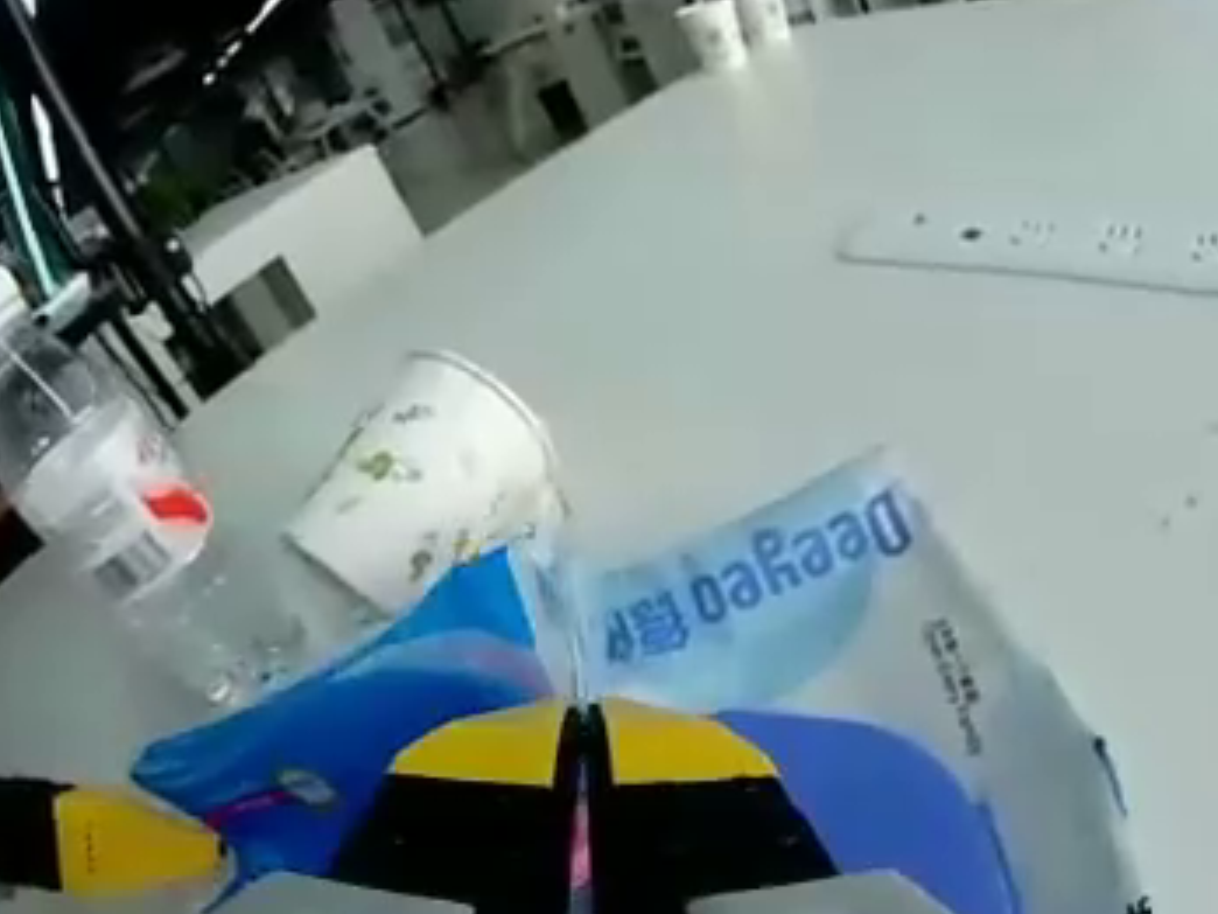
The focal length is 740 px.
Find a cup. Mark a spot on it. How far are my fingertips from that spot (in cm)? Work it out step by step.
Where the fingertips would meet: at (635, 681), depth ≈ 12.8 cm
Cup: at (428, 481), depth ≈ 22.5 cm
Ahead = object depth - fingertip depth = 22.5 - 12.8 = 9.7 cm
Right of the fingertips ≈ -5.6 cm
Down from the fingertips ≈ -2.4 cm
Distance = √(ahead² + right² + down²) = √(9.7² + (-5.6)² + (-2.4)²) = 11.5 cm
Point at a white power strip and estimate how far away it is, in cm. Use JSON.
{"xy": [1149, 257], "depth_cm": 22.4}
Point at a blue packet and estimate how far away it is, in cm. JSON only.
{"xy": [309, 740], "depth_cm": 15.5}
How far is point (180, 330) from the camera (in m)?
0.644
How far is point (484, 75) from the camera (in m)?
4.889
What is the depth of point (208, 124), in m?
4.386
